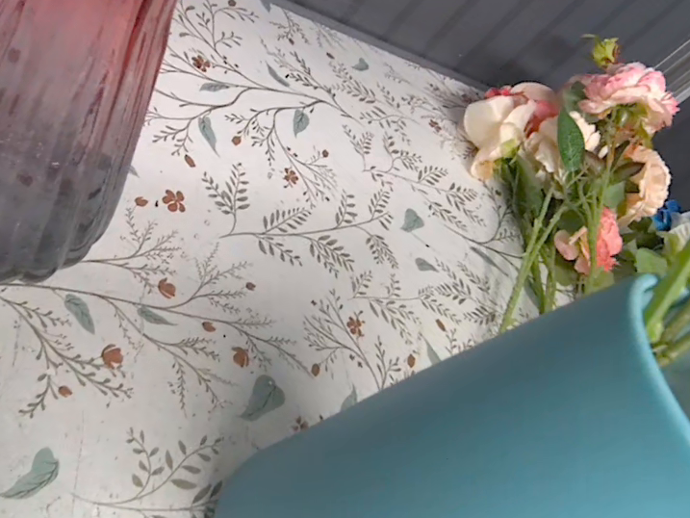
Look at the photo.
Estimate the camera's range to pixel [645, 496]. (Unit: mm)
176
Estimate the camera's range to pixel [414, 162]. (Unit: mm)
584
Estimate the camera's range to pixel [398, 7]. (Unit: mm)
673
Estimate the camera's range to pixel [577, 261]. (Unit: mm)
612
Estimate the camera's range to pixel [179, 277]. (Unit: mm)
367
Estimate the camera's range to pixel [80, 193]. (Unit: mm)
263
